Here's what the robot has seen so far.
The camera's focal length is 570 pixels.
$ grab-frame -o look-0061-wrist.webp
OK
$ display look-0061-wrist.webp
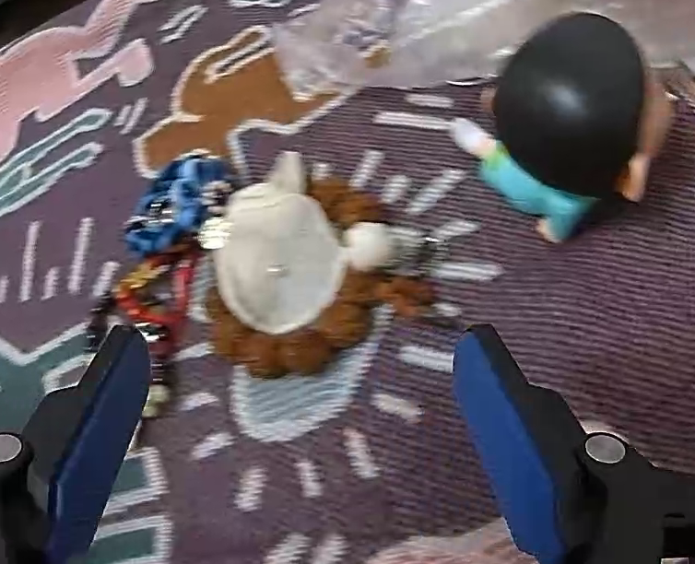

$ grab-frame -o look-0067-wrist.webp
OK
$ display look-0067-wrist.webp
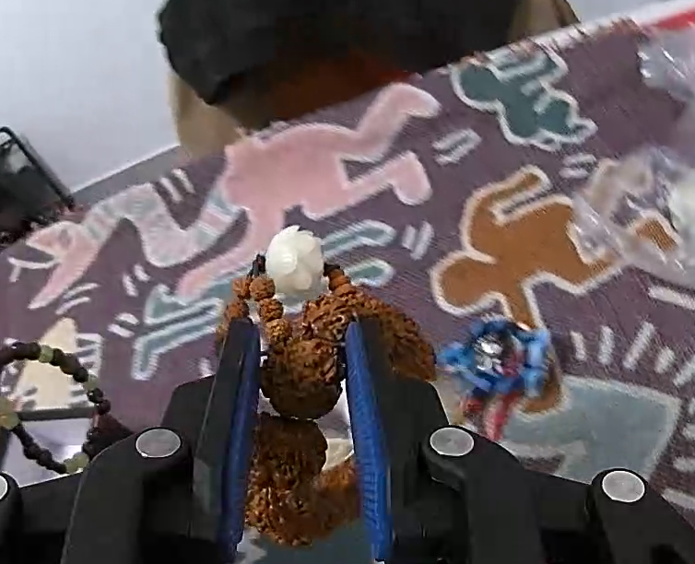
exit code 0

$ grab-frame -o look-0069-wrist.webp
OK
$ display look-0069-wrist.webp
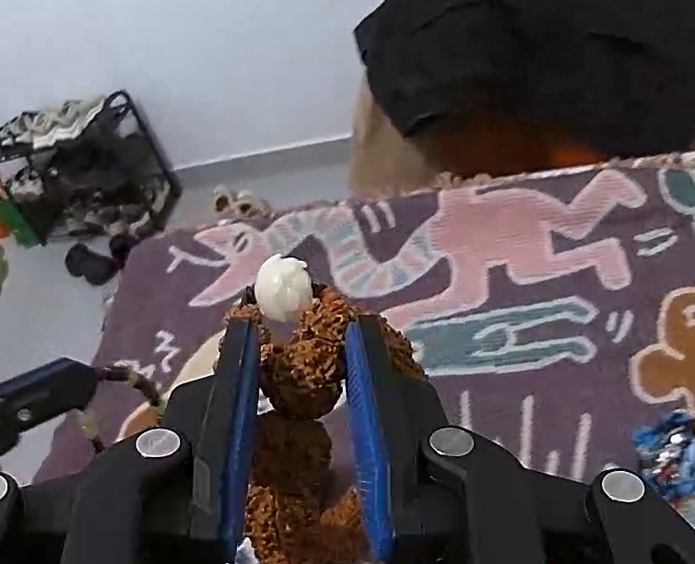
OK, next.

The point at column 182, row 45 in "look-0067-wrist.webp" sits 24.5 in from the camera.
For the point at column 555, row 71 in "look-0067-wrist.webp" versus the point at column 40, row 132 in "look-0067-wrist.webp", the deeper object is the point at column 40, row 132 in "look-0067-wrist.webp".
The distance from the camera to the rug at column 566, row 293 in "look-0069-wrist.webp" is 18.2 in.
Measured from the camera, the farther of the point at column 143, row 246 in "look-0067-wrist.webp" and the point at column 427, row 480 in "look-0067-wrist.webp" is the point at column 143, row 246 in "look-0067-wrist.webp".
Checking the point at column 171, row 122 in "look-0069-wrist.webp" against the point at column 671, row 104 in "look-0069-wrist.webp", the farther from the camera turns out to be the point at column 171, row 122 in "look-0069-wrist.webp".
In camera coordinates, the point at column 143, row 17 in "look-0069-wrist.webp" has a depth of 62.7 in.
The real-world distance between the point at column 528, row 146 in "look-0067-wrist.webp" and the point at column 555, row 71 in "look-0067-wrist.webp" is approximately 3.4 in.
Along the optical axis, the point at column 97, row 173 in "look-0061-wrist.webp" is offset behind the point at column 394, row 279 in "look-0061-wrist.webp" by 4.3 in.
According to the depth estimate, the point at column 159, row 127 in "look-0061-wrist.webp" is 13.0 in from the camera.
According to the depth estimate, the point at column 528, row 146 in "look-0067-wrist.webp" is 17.0 in from the camera.
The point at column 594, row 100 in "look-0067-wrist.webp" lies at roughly 17.1 in from the camera.
